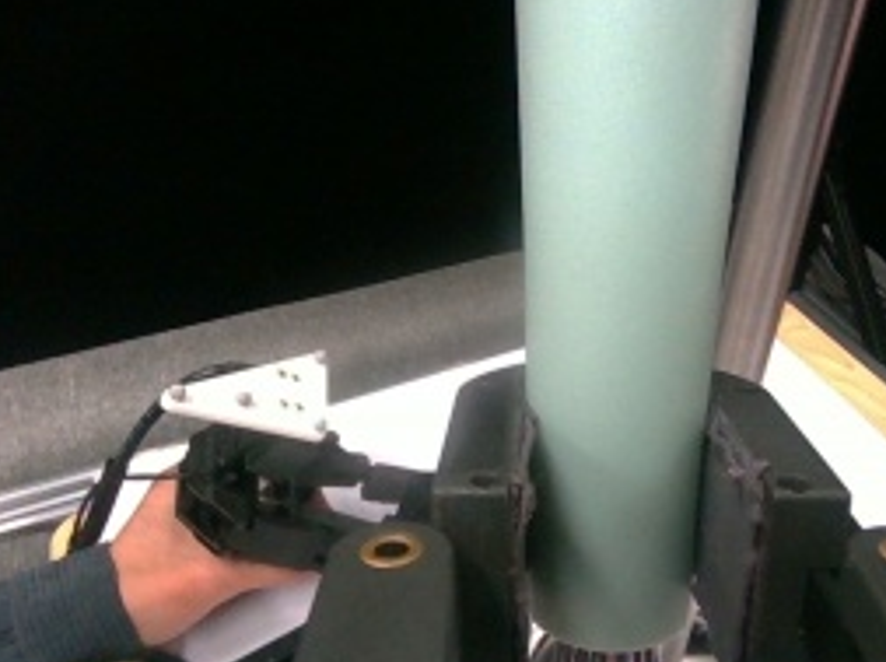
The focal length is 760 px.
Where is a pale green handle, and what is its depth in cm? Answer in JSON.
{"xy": [632, 43], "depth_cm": 7.3}
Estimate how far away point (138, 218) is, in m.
1.194
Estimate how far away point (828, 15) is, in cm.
15.0
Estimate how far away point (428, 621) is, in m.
0.063
